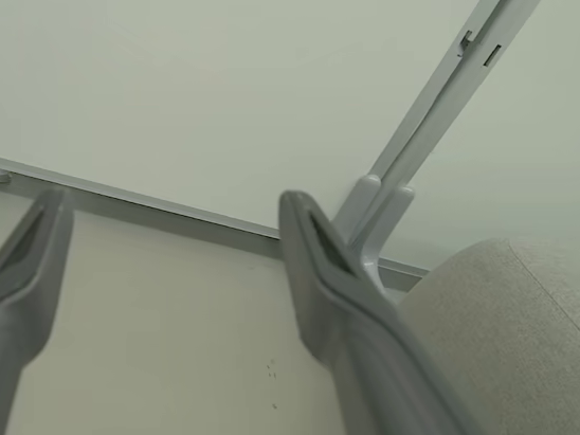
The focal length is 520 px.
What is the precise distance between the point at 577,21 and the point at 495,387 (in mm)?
552

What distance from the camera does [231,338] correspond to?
31.92 inches

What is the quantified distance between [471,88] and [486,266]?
12.27 inches

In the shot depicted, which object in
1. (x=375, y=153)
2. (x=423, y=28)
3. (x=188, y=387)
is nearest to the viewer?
(x=188, y=387)

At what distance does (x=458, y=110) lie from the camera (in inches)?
35.00

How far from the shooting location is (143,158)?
2.626ft

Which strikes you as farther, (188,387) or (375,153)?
(375,153)

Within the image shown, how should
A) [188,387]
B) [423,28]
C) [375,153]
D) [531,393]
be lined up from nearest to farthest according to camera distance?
[531,393] → [188,387] → [423,28] → [375,153]

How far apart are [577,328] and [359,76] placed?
42.2 cm

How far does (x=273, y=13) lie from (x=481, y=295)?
442 mm

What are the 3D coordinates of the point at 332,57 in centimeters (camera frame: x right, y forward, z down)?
(6.2, 78.1, -23.4)

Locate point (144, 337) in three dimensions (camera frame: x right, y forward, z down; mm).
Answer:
(-204, 728, 172)

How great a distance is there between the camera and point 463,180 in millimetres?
980

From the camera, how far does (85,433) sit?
58.0 centimetres

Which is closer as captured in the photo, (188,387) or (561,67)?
(188,387)

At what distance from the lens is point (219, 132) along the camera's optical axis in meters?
0.808

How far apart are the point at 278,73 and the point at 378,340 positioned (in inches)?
28.78

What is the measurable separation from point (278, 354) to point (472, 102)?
0.496 m

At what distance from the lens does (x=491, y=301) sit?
2.187ft

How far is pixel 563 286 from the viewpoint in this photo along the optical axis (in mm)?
646

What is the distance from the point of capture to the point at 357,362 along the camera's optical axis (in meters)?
0.079

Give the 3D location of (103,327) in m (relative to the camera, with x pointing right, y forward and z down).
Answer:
(-0.257, 0.702, 0.157)
